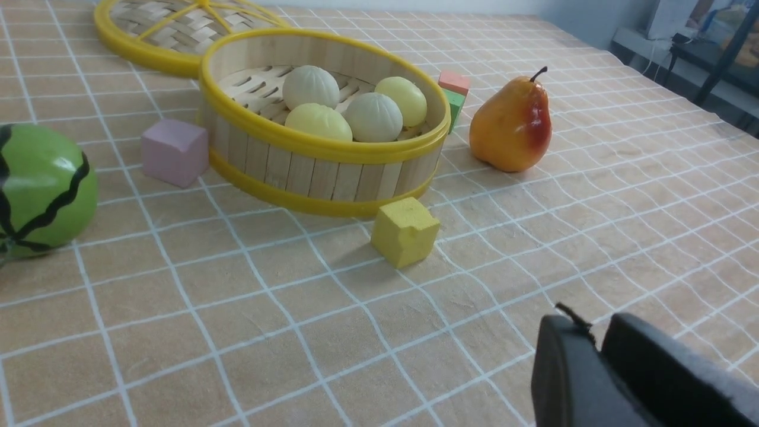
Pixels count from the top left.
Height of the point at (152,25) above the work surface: 27 millimetres.
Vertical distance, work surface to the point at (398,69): 61 millimetres.
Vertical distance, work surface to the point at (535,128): 60 millimetres.
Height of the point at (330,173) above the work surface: 37 millimetres.
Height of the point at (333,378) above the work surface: 0 millimetres.
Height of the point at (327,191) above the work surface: 20 millimetres.
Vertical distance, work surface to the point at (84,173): 54 millimetres.
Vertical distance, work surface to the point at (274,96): 28 millimetres.
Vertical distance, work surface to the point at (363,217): 0 millimetres.
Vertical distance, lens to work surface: 254 millimetres.
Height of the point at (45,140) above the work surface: 70 millimetres.
